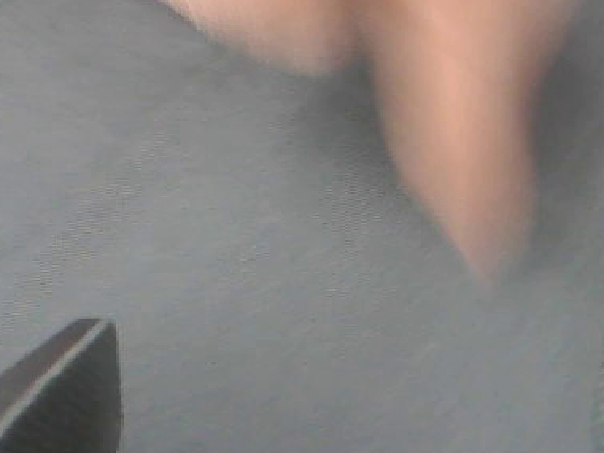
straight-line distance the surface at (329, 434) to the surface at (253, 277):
89 mm.
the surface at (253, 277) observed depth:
427 mm.
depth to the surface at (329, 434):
398 mm.
